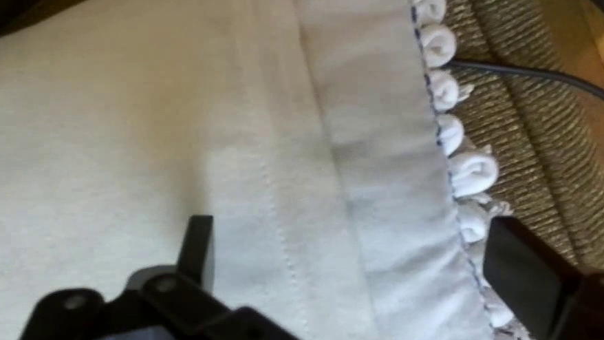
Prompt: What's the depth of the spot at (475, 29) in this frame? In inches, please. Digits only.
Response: 10.2

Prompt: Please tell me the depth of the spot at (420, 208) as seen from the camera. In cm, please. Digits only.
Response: 19.4

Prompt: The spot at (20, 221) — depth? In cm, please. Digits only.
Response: 18.2

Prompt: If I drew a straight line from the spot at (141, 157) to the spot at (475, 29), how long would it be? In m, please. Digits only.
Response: 0.177

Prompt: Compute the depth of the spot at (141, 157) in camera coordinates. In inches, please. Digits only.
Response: 7.0

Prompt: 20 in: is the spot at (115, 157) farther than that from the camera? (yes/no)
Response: No.

